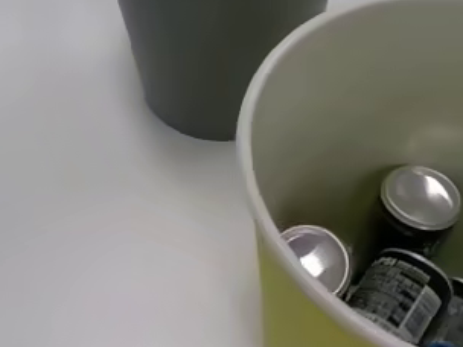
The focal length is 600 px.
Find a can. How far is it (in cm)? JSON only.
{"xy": [421, 209], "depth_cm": 37.2}
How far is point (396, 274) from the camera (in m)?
0.365
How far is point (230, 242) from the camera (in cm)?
48.5
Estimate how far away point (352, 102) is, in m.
0.350
